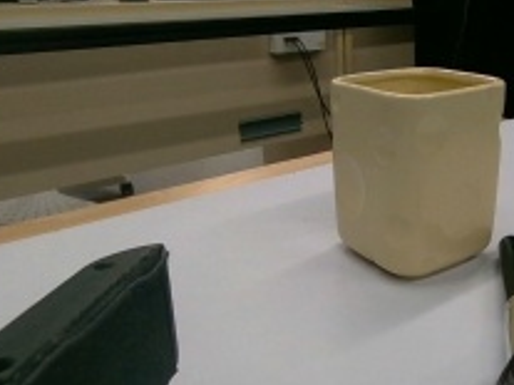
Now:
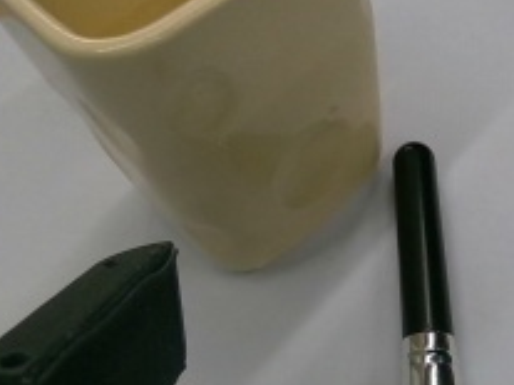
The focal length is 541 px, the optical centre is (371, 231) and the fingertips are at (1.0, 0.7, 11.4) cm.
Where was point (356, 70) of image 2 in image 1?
[489, 164]
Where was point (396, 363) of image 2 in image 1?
[498, 332]
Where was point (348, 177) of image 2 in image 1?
[473, 238]
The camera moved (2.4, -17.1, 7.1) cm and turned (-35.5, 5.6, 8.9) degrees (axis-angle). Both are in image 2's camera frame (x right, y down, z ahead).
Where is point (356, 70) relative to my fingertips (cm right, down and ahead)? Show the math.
Match in image 1: (489, 164)
Lens distortion: small
Without the rotation = (489, 164) rotated by (35.5, -5.6, -8.9) degrees = (416, -281)
Shift in y = -281 − 70 = -351 px
Pixels from centre = -281 − 231 = -512 px
Depth = (focal length × move down − pixels from centre × move ahead) / shift = (541 × (-17.1) − (-512) × 7.1) / (-351) = (-9251.1 − (-3635.2)) / (-351) = -5615.9 / (-351) = 16.0 cm
Right of the camera = (x − centre x) × depth / focal length = (356 − 371) × 16.0 / 541 = -0.4 cm
Down from the camera = (y − centre y) × depth / focal length = (70 − 231) × 16.0 / 541 = -4.8 cm
Offset = (right, down, depth) − fingertips = (-0.4, -4.8, 16.0) − (1.0, 0.7, 11.4) = (-1.4, -5.5, 4.6) cm
Between the fingers? no
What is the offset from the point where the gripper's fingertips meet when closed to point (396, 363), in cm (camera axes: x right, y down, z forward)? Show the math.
Match in image 1: (498, 332)
Lens distortion: small
Without the rotation = (498, 332) rotated by (35.5, -5.6, -8.9) degrees = (438, -37)
Shift in y = -37 − 363 = -400 px
Pixels from centre = -37 − 231 = -268 px
Depth = (focal length × move down − pixels from centre × move ahead) / shift = (541 × (-17.1) − (-268) × 7.1) / (-400) = (-9251.1 − (-1902.8)) / (-400) = -7348.3 / (-400) = 18.4 cm
Right of the camera = (x − centre x) × depth / focal length = (396 − 371) × 18.4 / 541 = 0.9 cm
Down from the camera = (y − centre y) × depth / focal length = (363 − 231) × 18.4 / 541 = 4.5 cm
Offset = (right, down, depth) − fingertips = (0.9, 4.5, 18.4) − (1.0, 0.7, 11.4) = (-0.1, 3.8, 7.0) cm
Between the fingers? no
